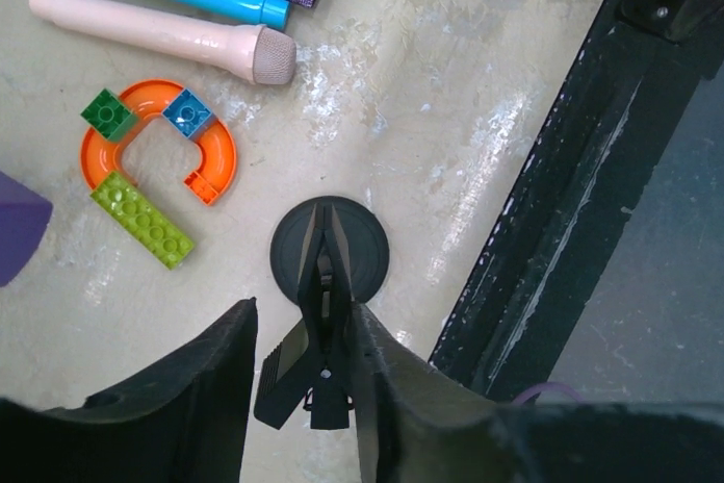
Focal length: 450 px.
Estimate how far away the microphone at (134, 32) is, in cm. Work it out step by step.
True span: about 23.3 cm
Endpoints: (35, 15), (294, 60)
Span in the image = sqrt((294 - 35)^2 + (60 - 15)^2) = 263 px
Distance from the camera = focal length * true span / span in the image = 450 * 23.3 / 263 = 39.9 cm
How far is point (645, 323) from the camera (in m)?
0.42
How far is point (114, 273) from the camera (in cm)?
41.8
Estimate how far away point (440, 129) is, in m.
0.42
